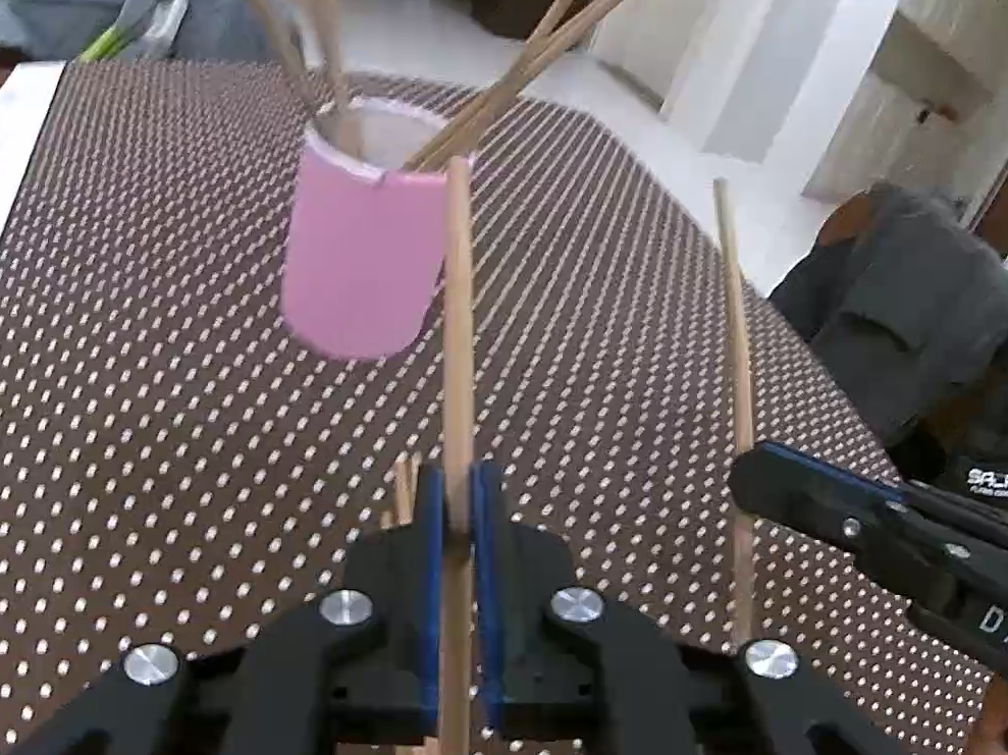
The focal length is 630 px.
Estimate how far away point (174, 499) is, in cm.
23.1
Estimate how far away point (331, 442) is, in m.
0.275
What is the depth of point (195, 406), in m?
0.270
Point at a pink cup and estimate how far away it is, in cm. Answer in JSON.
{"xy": [368, 225], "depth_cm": 26.0}
